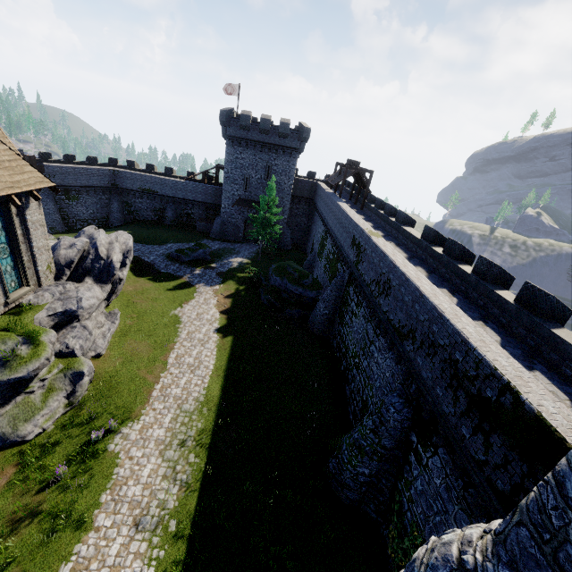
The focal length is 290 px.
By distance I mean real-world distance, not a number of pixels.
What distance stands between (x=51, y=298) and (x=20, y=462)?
828cm

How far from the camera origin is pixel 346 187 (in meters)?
42.8

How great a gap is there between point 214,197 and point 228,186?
4.66 meters

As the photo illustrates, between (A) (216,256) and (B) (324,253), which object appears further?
(A) (216,256)

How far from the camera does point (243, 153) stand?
39.2m

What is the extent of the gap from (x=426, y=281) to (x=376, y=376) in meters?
5.94

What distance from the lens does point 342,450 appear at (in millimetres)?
13672

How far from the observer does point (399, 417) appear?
11.7m

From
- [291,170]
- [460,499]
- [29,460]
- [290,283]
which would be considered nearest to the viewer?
[460,499]

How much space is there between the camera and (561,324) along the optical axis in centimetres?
1109

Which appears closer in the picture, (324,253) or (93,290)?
(93,290)

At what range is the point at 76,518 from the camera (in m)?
11.1

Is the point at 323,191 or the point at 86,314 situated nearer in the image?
the point at 86,314

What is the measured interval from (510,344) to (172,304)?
77.6 ft

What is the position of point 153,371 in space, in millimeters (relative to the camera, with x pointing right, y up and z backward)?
(-8462, -5442, -18234)

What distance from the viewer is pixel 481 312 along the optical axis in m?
13.1

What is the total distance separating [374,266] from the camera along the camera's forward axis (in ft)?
54.0

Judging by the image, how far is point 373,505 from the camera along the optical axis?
1288cm

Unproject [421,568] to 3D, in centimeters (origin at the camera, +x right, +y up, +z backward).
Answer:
(221, -462, -468)

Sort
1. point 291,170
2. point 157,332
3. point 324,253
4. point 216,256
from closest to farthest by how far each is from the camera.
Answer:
point 157,332
point 324,253
point 216,256
point 291,170

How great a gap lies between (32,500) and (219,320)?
49.4 ft

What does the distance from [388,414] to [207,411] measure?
1003 centimetres

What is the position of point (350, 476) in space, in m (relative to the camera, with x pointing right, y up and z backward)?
(2.96, -8.72, -13.07)
